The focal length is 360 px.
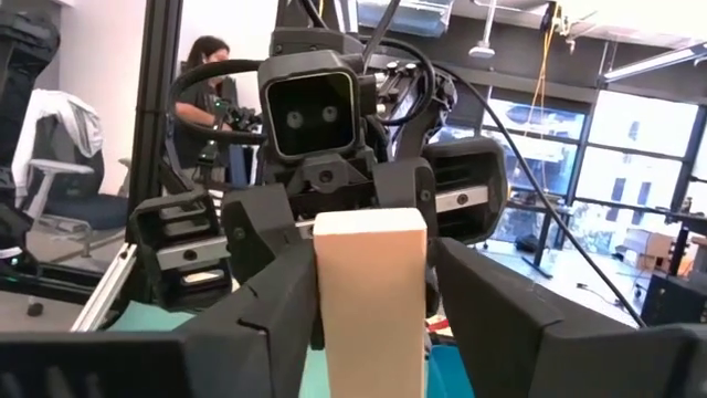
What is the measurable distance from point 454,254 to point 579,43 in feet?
14.937

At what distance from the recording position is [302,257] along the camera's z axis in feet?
0.295

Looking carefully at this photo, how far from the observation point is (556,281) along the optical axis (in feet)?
11.368

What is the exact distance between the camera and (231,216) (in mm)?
158

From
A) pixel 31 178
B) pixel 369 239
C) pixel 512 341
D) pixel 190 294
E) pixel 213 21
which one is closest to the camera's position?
pixel 512 341

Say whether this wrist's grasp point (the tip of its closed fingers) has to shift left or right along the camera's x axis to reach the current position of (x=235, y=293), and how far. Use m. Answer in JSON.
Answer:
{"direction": "left", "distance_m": 0.033}

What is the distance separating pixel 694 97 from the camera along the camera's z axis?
370.1cm

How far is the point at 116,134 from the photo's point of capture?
8.519ft

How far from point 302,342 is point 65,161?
269.6 centimetres

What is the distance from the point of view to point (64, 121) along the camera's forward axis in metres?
2.088

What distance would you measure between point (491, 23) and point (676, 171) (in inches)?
103.93

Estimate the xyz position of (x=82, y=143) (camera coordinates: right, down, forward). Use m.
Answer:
(-1.618, -0.319, 2.142)

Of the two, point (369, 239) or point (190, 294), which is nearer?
point (369, 239)

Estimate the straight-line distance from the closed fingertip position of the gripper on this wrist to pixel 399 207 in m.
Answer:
0.049

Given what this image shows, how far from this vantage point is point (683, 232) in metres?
3.307

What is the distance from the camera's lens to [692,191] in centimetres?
370.1

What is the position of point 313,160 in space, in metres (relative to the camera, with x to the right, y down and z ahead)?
(-0.019, -0.018, 0.189)

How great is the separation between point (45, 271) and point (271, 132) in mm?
637

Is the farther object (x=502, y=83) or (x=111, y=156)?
(x=502, y=83)

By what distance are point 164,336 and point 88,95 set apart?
12.515 feet

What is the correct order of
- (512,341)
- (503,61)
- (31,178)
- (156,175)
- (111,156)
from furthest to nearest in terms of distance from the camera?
(503,61)
(111,156)
(31,178)
(156,175)
(512,341)

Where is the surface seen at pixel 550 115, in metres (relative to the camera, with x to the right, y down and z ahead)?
(2.167, -0.870, 3.848)

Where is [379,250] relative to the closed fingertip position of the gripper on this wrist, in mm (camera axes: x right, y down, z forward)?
(-3, -4, -16)

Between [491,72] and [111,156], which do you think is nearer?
[111,156]

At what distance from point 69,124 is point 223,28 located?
4.976 ft

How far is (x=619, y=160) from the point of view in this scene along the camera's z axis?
390.9 centimetres

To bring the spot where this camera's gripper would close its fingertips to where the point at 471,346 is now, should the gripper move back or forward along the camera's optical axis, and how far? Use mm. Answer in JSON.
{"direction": "back", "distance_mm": 25}
